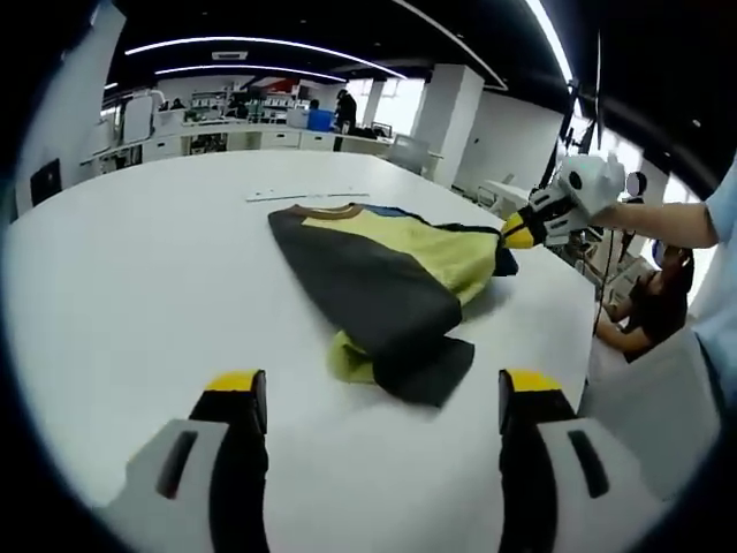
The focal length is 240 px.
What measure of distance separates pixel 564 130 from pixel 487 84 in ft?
15.285

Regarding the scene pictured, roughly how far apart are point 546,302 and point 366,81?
731.5cm

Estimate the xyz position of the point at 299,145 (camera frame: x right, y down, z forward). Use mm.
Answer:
(-791, -1225, 2072)

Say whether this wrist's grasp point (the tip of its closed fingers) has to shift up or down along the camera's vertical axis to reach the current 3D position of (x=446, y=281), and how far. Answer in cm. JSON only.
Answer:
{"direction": "up", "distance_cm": 3.8}

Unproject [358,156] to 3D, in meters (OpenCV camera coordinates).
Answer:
(-0.106, -0.557, 1.089)

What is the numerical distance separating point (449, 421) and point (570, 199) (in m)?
0.296

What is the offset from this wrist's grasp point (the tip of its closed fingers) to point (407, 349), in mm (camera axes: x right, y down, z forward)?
(22, 9, 50)

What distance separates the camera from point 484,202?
110.57 inches

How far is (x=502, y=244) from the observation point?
289 mm

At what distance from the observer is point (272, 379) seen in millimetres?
155

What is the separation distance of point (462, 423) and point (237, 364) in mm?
182

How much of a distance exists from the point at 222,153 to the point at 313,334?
891 mm

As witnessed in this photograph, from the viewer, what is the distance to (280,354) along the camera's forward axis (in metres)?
0.175

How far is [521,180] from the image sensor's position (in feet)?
12.917

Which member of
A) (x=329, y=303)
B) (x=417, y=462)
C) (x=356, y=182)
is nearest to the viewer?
(x=417, y=462)

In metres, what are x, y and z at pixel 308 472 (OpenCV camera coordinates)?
(-0.045, 0.124, 0.105)

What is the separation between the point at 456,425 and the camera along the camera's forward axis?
6.13 inches

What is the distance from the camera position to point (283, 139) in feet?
6.341

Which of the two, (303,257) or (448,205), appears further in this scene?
(448,205)

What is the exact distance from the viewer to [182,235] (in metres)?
0.260

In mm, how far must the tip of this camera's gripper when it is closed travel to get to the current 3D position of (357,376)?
61

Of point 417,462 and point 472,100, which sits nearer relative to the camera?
point 417,462

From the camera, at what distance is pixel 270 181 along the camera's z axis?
0.505m

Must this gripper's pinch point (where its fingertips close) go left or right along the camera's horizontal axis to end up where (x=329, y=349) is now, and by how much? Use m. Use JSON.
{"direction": "left", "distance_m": 0.038}

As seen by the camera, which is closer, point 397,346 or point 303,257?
point 397,346

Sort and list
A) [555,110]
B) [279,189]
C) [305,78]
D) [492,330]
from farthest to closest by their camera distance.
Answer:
[305,78] → [555,110] → [279,189] → [492,330]

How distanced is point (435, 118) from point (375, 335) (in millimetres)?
4608
